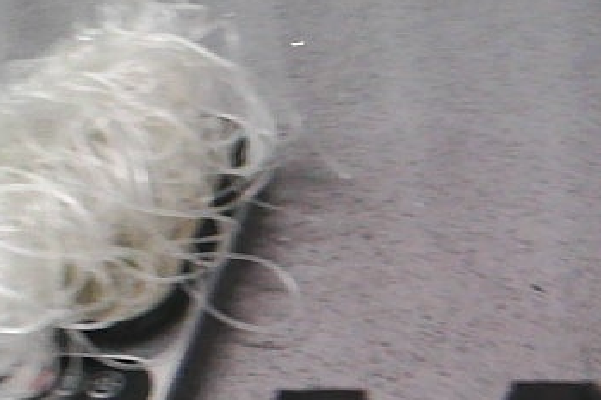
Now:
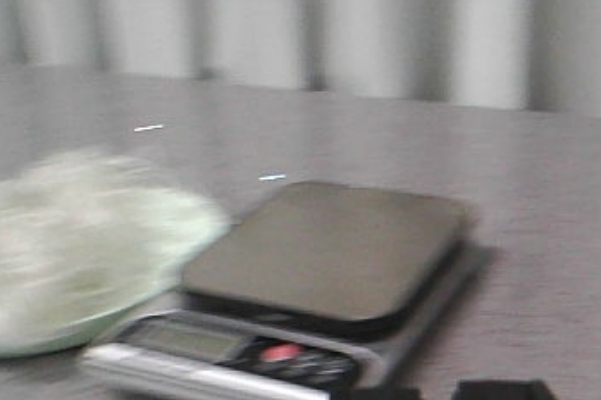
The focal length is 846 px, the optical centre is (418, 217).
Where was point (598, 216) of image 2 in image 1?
[380, 90]
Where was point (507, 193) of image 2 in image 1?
[274, 74]
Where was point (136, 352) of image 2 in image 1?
out of view
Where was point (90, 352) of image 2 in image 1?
out of view
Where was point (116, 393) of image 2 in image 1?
out of view
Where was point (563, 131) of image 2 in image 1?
out of view
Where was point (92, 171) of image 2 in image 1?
out of view
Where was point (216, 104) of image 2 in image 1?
out of view
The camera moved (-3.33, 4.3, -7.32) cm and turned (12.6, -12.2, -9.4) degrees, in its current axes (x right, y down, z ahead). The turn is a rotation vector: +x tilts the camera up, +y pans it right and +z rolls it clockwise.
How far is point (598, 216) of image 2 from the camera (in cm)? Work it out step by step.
Match in image 1: (380, 90)
Lens distortion: small
Corrected for the turn = (380, 90) rotated by (-12.6, 12.2, 9.4) degrees = (567, 287)
Shift in y = 287 - 216 = 71 px
Pixels from centre = 287 - 217 = 70 px
Depth = (focal length · move down - pixels from centre · move ahead) / shift = (846 · 4.3 - 70 · (-7.32)) / 71 = (3637.8 - (-512.4)) / 71 = 4150.2 / 71 = 58.5 cm
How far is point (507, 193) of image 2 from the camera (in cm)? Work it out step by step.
Match in image 1: (274, 74)
Lens distortion: small
Corrected for the turn = (274, 74) rotated by (-12.6, 12.2, 9.4) degrees = (466, 255)
Shift in y = 255 - 193 = 62 px
Pixels from centre = 255 - 217 = 38 px
Depth = (focal length · move down - pixels from centre · move ahead) / shift = (846 · 4.3 - 38 · (-7.32)) / 62 = (3637.8 - (-278.16)) / 62 = 3915.96 / 62 = 63.2 cm
